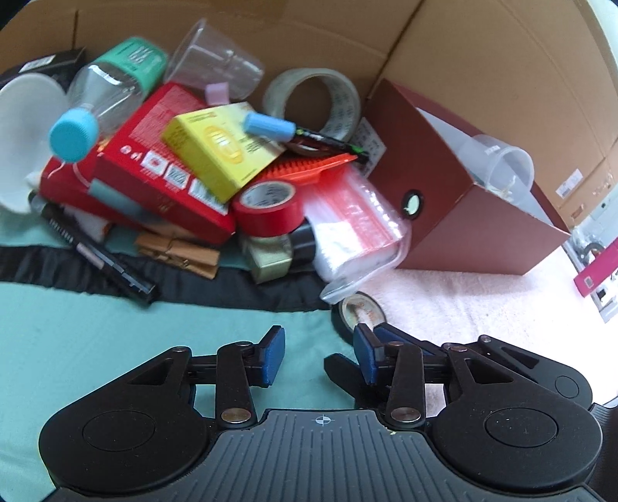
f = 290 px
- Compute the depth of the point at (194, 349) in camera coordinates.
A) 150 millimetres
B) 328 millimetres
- A
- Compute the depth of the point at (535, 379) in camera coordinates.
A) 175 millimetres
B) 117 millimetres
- B
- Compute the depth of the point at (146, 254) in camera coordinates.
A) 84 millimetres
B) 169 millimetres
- B
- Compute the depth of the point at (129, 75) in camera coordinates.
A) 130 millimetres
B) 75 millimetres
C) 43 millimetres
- A
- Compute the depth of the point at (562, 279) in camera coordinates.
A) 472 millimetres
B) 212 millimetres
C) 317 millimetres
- A
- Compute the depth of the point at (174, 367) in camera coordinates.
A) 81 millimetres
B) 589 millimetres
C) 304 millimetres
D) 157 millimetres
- A
